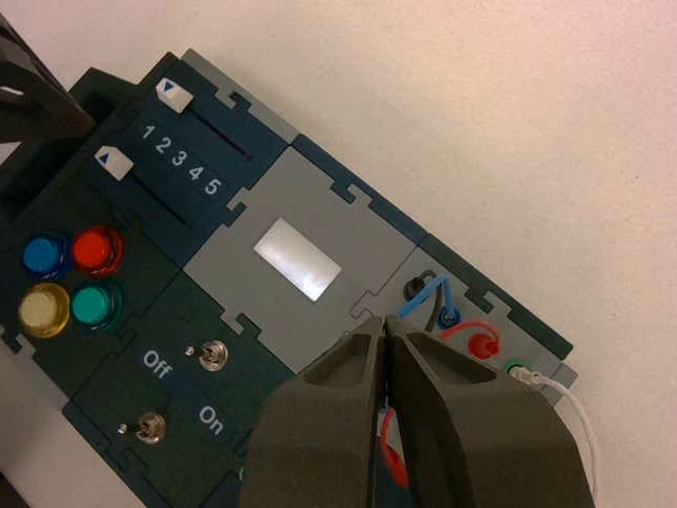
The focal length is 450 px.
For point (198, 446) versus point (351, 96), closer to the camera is point (198, 446).
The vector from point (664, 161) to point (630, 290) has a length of 10.3 cm.
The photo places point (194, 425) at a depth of 25.5 cm.
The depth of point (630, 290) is 31.3 cm.
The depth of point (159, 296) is 27.0 cm.
